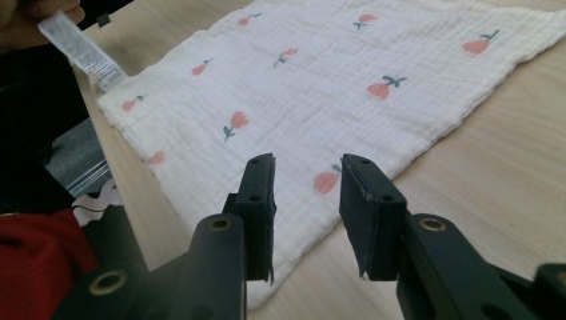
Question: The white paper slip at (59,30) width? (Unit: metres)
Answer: 0.029 m.

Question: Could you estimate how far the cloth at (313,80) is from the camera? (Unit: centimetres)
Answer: 23.2 cm.

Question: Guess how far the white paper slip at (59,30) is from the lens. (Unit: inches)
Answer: 12.0 in.

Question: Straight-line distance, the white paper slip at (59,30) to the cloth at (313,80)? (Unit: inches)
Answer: 11.0 in.

